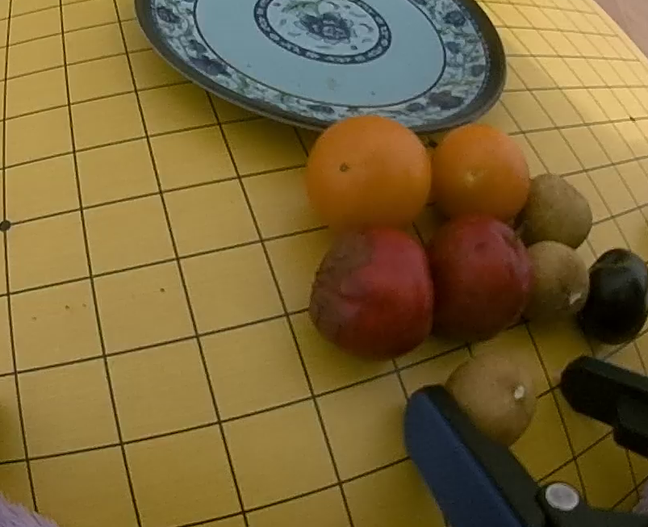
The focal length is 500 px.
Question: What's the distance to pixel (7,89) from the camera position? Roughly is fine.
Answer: Roughly 14 cm.

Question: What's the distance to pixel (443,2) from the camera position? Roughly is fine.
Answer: Roughly 20 cm.

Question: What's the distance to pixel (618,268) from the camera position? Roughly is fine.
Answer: Roughly 13 cm.

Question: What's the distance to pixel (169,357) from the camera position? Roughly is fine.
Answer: Roughly 11 cm.

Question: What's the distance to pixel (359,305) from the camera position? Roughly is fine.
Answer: Roughly 10 cm.

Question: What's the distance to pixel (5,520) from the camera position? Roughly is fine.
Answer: Roughly 8 cm.

